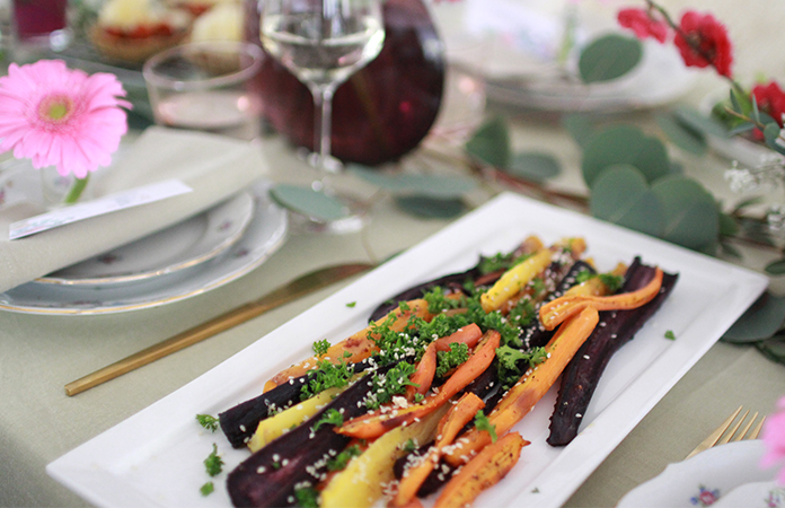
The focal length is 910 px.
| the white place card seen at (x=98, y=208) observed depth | 56 centimetres. |
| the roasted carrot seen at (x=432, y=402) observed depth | 47 centimetres. |
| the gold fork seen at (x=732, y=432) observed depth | 49 centimetres. |
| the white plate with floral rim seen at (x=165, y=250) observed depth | 60 centimetres. |
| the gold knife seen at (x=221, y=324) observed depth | 56 centimetres. |
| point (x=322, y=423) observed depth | 45 centimetres. |
